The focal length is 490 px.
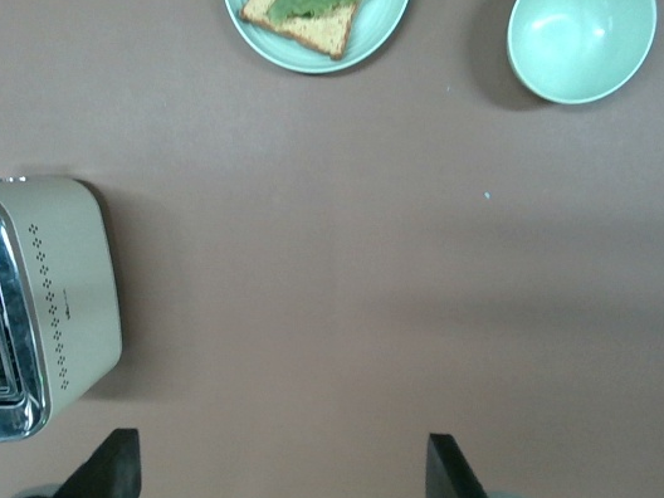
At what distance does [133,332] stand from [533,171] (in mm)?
517

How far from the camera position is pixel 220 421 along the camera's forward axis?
2.044 ft

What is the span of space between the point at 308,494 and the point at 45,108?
585 millimetres

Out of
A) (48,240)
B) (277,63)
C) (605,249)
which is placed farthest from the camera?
(605,249)

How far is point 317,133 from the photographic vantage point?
55.6 centimetres

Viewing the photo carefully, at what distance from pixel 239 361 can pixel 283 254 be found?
0.493ft

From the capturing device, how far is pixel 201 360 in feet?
1.998

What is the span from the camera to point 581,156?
0.549m

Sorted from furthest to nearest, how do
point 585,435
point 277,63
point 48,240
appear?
point 585,435 → point 277,63 → point 48,240

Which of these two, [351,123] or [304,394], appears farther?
[304,394]

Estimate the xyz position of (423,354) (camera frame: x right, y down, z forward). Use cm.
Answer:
(11.1, 12.9, 59.4)

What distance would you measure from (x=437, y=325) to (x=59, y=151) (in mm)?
496

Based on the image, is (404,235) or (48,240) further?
(404,235)

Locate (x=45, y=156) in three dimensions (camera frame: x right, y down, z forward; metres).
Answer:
(-0.342, -0.110, 0.573)

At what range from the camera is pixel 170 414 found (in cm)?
62.4

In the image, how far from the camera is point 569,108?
0.542 metres

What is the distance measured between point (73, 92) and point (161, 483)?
1.688 feet

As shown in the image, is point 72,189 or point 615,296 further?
point 615,296

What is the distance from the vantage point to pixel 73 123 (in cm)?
56.6

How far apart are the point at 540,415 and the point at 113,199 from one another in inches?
23.04

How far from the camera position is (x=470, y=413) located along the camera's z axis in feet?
1.983

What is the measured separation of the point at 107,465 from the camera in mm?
124

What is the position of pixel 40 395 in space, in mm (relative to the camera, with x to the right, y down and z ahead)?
(-277, 139, 444)
